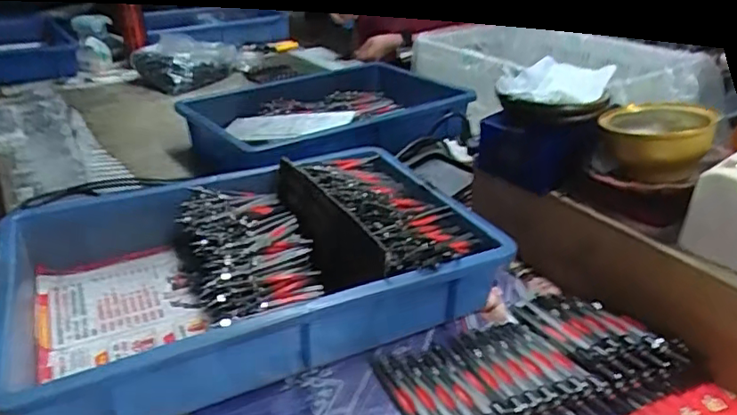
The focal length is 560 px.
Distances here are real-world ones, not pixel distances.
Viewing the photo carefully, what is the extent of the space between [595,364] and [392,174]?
1.112 feet

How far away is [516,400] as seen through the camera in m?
0.456

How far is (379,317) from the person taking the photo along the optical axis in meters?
0.495

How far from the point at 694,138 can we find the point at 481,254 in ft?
0.713

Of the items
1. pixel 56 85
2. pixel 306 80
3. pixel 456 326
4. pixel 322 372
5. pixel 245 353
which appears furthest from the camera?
pixel 56 85

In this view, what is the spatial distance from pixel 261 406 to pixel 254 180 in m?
0.304

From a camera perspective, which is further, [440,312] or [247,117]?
[247,117]

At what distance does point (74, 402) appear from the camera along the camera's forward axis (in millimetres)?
379

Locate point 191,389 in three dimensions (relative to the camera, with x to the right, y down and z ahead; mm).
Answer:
(-136, 140, 433)

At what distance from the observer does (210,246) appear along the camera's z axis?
584 mm

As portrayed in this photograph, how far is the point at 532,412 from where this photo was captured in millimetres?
445

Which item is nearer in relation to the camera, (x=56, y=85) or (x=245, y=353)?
(x=245, y=353)

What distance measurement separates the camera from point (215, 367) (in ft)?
1.421

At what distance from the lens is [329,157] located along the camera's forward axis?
0.754 meters

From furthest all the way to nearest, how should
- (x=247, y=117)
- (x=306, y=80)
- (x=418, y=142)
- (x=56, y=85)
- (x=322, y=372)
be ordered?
1. (x=56, y=85)
2. (x=306, y=80)
3. (x=247, y=117)
4. (x=418, y=142)
5. (x=322, y=372)

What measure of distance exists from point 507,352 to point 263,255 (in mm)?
255

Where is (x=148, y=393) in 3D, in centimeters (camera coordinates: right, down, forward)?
(-15.8, 13.3, 40.4)

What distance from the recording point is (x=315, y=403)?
465 mm

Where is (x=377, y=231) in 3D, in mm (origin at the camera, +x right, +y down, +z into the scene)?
(9, 23, 558)

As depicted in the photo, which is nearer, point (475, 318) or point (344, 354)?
point (344, 354)

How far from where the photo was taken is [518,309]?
22.36 inches

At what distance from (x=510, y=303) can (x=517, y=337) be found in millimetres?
60

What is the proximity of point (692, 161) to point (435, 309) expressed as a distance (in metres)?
0.276
